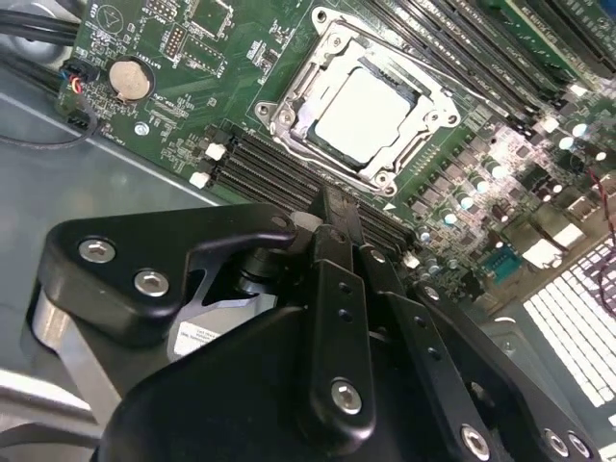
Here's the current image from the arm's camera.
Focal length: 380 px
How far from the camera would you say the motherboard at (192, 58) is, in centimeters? 19.8
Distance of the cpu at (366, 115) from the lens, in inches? 8.3
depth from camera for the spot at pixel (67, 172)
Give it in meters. 0.185
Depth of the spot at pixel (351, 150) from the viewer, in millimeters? 223
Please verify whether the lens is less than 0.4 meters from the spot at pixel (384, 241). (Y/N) Y
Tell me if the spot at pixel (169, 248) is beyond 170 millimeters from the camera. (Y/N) N
